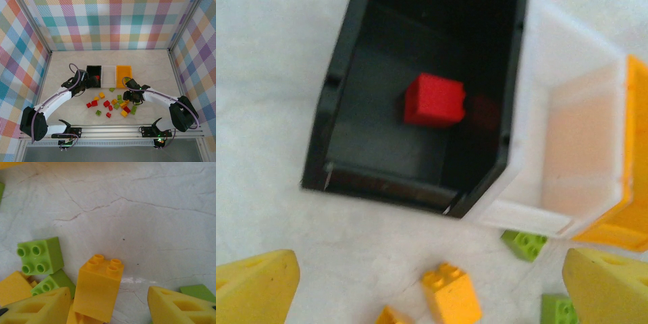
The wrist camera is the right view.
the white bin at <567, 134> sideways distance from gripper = right by 14.4 centimeters
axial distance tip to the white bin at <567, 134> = 19.0 centimeters
